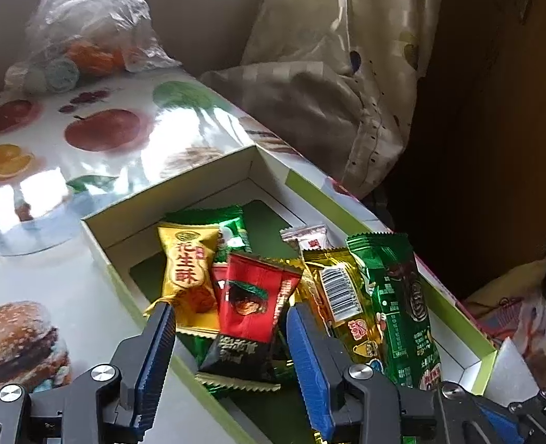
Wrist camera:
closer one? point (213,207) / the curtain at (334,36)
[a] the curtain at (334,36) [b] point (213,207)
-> b
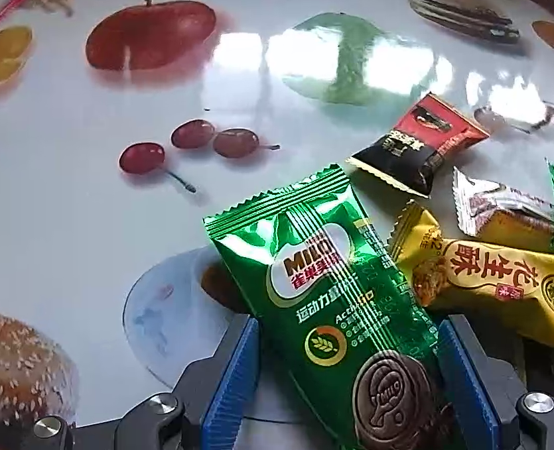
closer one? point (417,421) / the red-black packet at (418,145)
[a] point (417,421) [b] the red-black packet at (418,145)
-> a
